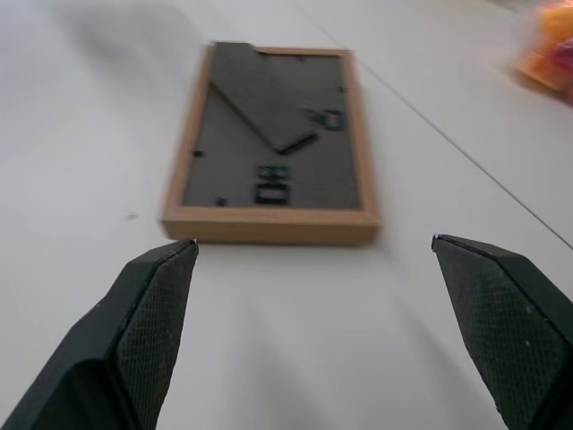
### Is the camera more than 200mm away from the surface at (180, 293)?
no

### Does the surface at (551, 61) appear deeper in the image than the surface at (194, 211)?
yes

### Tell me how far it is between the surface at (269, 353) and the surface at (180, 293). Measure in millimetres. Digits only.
74

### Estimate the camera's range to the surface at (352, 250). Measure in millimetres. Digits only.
189

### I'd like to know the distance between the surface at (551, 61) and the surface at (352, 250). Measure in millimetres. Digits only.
248

